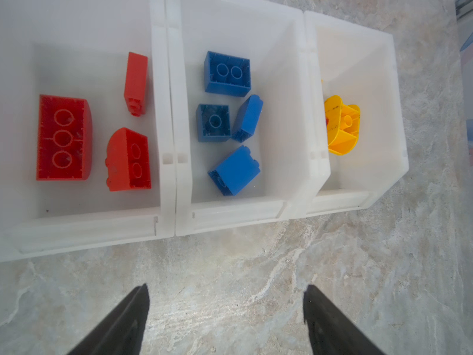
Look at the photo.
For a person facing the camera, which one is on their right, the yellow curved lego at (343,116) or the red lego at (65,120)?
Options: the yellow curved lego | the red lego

the red lego

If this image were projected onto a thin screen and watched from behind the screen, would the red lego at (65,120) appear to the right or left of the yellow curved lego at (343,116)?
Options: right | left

right

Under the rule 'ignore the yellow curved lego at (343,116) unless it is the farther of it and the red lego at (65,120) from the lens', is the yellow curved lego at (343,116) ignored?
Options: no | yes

no

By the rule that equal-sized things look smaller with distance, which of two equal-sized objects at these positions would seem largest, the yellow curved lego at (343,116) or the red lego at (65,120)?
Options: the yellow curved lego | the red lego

the red lego

